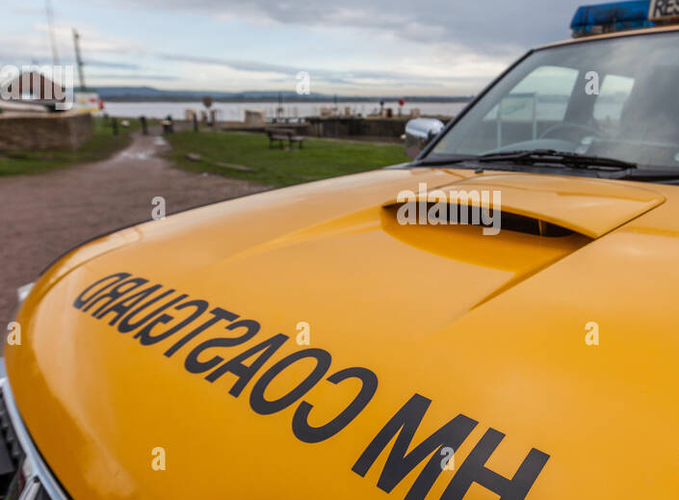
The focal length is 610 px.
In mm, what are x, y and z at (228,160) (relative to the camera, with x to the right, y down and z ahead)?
(-2473, -2083, 14852)

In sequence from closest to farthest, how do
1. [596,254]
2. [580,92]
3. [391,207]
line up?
[596,254] < [391,207] < [580,92]

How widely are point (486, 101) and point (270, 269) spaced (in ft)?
5.30

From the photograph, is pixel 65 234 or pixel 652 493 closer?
pixel 652 493

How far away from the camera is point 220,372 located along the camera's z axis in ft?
3.22

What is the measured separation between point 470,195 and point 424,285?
0.48 m

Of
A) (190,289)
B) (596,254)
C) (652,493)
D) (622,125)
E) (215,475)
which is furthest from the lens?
(622,125)

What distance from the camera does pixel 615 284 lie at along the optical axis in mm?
957

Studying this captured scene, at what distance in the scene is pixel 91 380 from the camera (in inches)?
44.8

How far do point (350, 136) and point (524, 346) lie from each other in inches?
1396

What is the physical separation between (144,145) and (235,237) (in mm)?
23168

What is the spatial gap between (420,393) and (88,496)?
0.51 m

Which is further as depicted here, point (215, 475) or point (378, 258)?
point (378, 258)

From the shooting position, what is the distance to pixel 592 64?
228 centimetres

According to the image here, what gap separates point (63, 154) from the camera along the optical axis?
17401 mm

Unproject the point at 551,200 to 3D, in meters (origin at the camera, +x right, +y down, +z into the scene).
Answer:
(0.52, -0.12, 1.41)

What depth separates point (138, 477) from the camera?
88 centimetres

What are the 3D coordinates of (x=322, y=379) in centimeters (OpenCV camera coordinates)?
(-2, 18, 88)

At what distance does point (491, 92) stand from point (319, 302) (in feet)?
5.96

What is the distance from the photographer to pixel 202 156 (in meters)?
16.4

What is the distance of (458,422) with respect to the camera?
0.73 metres

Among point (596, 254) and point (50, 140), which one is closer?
point (596, 254)

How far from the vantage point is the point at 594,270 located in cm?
102
